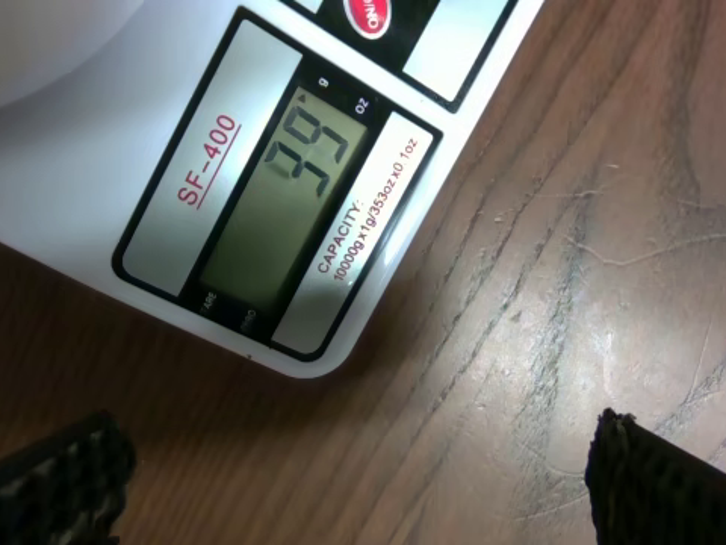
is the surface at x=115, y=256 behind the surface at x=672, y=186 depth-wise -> nope
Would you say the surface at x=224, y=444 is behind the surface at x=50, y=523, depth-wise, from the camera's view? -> yep
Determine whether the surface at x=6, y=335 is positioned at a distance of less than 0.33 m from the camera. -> yep
